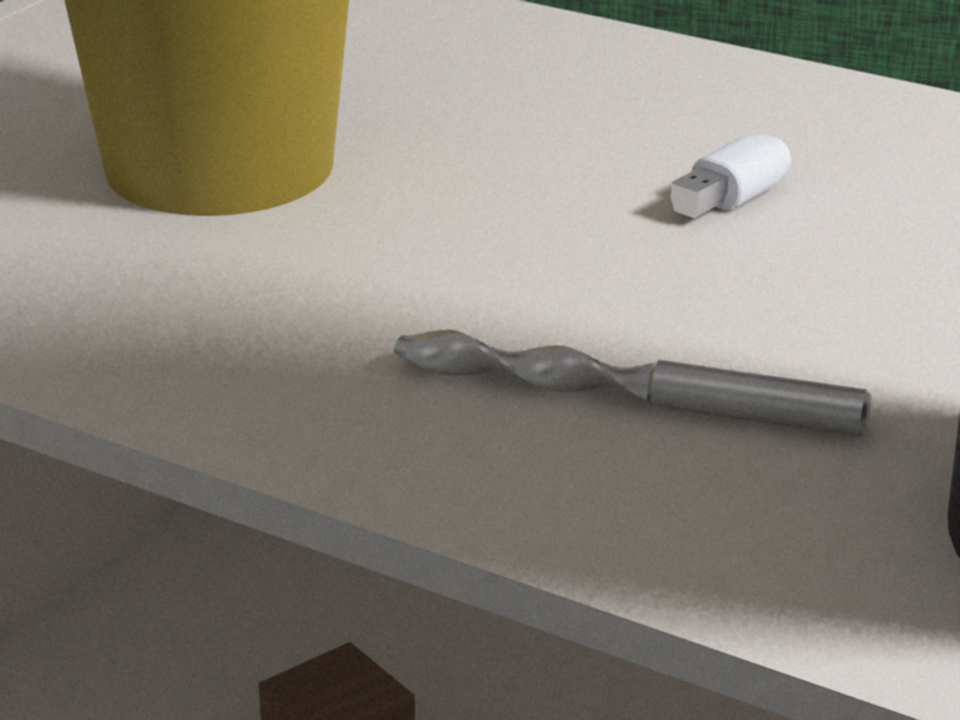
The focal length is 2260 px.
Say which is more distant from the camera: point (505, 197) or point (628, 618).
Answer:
Point (505, 197)
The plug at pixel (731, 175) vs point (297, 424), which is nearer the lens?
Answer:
Point (297, 424)
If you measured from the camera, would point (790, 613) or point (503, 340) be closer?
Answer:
Point (790, 613)
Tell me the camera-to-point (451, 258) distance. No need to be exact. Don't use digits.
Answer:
Fifty-two centimetres
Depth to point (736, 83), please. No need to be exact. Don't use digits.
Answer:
Sixty-one centimetres
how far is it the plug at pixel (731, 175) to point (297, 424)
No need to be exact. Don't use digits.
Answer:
Fourteen centimetres
